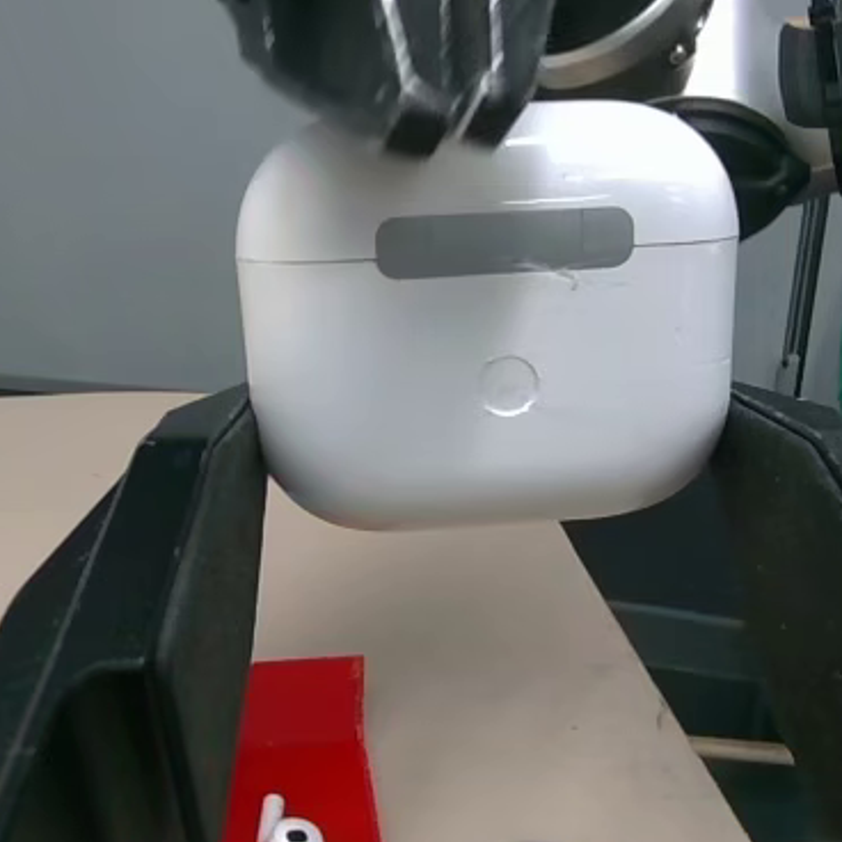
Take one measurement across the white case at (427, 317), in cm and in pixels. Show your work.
Actual size ≈ 5.0 cm
Edges: (243, 327), (732, 302)
Size in the image = sqrt((732 - 243)^2 + (327 - 302)^2) = 490 px
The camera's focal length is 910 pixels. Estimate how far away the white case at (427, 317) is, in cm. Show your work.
Depth = focal length * actual size / size in the image = 910 * 5.0 / 490 = 9.3 cm
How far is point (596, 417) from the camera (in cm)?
9.2
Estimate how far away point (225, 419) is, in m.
0.09
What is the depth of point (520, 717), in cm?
31.8
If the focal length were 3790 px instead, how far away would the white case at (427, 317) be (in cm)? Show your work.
Depth = focal length * actual size / size in the image = 3790 * 5.0 / 490 = 38.7 cm
